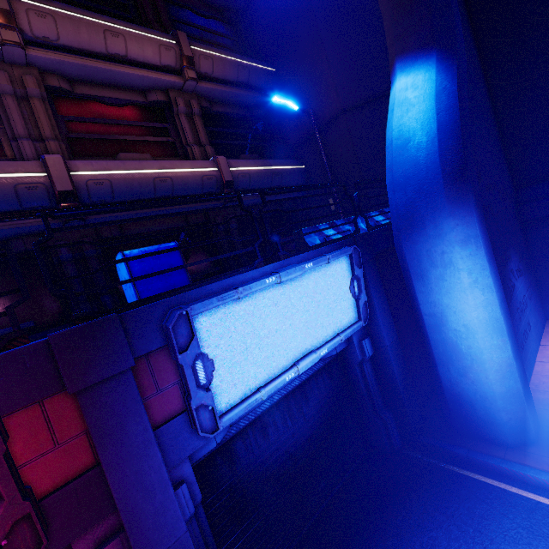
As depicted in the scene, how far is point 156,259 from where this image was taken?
163 inches

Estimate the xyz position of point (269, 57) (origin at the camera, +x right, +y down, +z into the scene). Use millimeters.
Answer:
(-225, -10348, 13062)

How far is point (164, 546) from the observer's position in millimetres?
2869

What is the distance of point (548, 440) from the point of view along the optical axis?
5.07 metres

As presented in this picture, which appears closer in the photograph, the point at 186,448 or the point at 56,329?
the point at 186,448

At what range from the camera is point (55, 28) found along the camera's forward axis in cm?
769

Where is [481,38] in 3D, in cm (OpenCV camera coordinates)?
(669, -763, 886)

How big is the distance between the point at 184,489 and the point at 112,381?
1720 millimetres

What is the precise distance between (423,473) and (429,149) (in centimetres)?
635

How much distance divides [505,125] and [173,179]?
435 inches

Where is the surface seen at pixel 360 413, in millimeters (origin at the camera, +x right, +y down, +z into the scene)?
(2008, 3247, 6395)

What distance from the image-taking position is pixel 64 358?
258cm

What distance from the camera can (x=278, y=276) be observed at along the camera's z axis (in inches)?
153

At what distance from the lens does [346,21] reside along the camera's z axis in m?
10.8

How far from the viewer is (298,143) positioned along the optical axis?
522 inches

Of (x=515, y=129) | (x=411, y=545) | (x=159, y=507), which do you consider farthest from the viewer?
(x=515, y=129)

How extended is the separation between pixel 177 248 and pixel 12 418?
2.33 meters

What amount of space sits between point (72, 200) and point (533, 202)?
13.5m

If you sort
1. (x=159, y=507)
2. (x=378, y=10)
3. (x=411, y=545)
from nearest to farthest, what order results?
(x=159, y=507), (x=411, y=545), (x=378, y=10)

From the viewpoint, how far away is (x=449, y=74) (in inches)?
225

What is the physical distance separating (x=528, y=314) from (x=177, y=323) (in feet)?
31.2

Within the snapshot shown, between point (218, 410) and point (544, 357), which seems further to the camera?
point (544, 357)

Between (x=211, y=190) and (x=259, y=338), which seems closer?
(x=259, y=338)
